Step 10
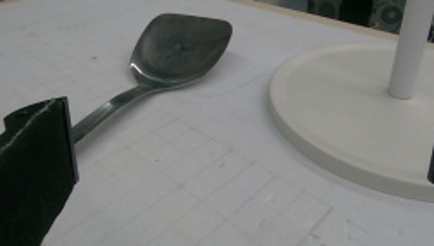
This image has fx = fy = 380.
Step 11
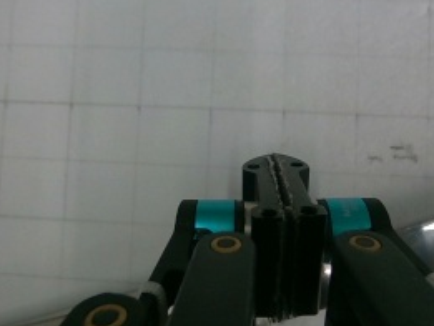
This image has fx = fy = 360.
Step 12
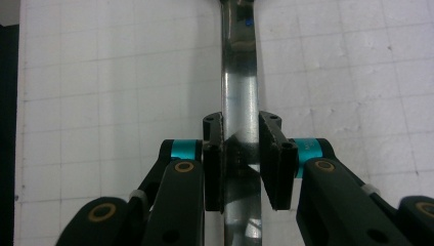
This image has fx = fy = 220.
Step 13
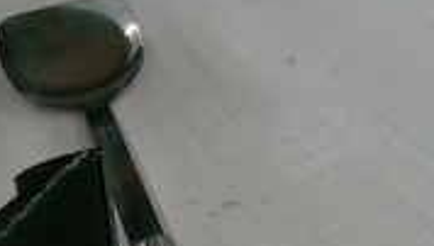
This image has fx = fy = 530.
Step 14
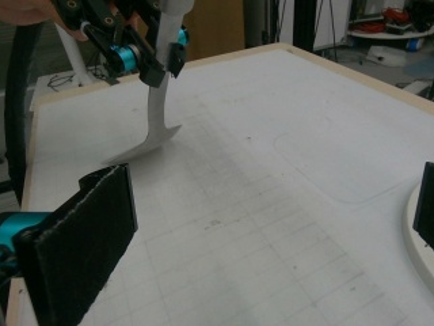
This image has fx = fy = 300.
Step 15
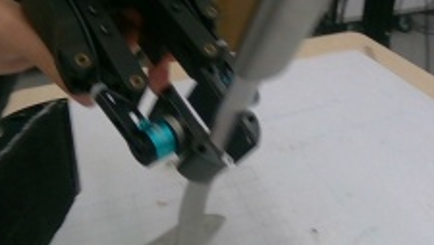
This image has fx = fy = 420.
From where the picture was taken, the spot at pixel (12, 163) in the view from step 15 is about 7.0 centimetres away.
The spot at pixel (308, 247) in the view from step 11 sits 7.1 centimetres from the camera.
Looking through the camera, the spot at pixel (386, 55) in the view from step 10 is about 35.3 centimetres away.
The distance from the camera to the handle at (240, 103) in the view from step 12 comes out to 9.1 centimetres.
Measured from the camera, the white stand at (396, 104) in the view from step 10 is 28.5 centimetres away.
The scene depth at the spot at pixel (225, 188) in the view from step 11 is 12.0 centimetres.
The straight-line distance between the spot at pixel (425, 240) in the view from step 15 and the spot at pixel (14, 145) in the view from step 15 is 35.0 centimetres.
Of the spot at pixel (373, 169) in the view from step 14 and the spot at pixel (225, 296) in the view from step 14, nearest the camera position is the spot at pixel (225, 296) in the view from step 14.
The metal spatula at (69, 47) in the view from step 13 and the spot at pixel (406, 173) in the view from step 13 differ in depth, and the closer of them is the spot at pixel (406, 173) in the view from step 13.
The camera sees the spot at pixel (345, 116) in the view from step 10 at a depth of 27.4 centimetres.
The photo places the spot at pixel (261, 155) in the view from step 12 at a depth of 8.5 centimetres.
